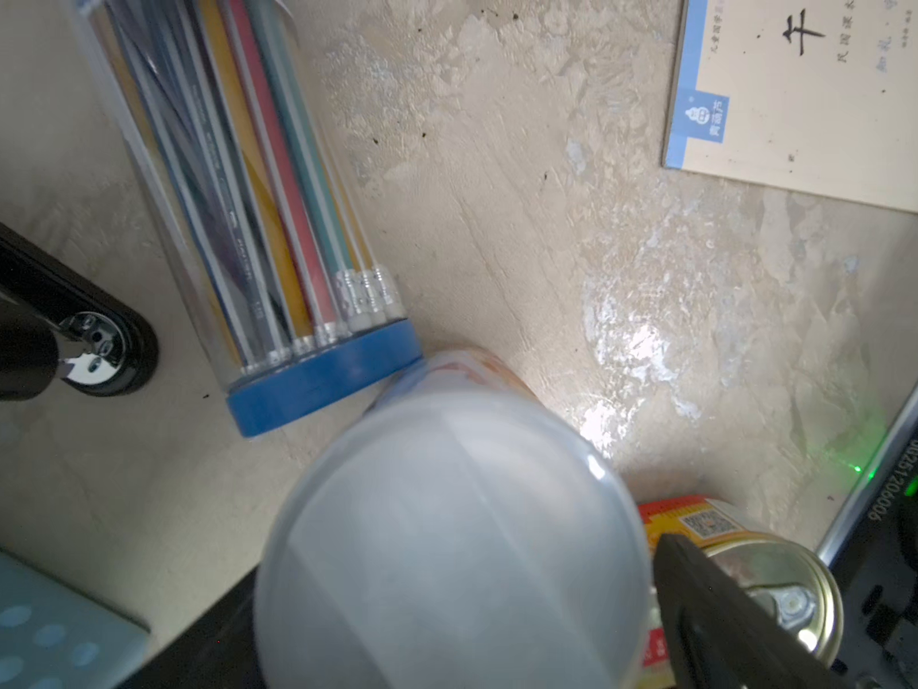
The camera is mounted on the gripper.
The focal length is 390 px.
Relative to the gripper's fingertips, the blue cap is positioned 0.05 metres to the left, 0.03 metres up and 0.03 metres forward.
